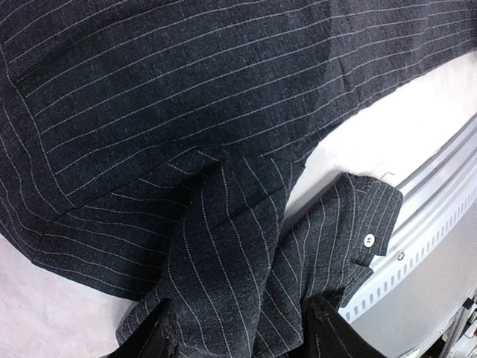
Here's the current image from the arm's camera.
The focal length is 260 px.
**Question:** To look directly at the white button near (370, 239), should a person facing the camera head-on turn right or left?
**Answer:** Left

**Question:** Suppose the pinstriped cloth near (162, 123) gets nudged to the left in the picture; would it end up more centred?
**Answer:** No

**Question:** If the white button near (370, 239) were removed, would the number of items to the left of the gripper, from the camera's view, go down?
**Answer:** No

